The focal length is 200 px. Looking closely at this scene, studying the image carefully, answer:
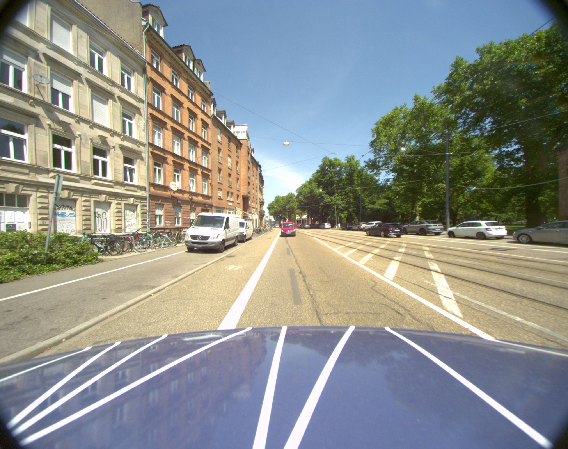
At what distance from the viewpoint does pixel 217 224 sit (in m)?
12.9

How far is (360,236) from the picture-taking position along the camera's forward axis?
78.5 feet

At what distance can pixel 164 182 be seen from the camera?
18.5 metres

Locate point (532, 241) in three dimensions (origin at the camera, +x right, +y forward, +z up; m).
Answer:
(15.25, 12.31, -0.89)

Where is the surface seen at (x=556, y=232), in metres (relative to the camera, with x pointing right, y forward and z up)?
(15.35, 11.30, -0.36)

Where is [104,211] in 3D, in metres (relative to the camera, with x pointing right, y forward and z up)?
(-12.22, 13.51, 1.01)

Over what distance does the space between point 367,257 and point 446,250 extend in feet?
18.8

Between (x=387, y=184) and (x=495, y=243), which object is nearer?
(x=495, y=243)

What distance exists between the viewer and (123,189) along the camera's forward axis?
14.5 metres

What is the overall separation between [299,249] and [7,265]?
38.3 ft

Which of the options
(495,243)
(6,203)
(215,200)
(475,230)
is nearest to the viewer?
(6,203)

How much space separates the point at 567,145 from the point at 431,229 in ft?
38.4

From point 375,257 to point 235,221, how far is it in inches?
367

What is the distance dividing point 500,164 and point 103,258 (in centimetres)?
3979

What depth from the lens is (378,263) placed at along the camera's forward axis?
799 cm

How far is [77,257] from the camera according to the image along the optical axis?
7.53 meters

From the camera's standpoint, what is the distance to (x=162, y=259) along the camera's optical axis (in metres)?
9.53

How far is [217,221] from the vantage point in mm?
12721

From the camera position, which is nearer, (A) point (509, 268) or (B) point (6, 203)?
(A) point (509, 268)

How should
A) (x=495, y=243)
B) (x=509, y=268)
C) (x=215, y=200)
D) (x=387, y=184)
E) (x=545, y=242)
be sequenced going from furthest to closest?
(x=387, y=184), (x=215, y=200), (x=495, y=243), (x=545, y=242), (x=509, y=268)

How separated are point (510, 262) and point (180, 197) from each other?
908 inches

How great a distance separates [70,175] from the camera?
38.1ft

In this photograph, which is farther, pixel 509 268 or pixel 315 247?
pixel 315 247
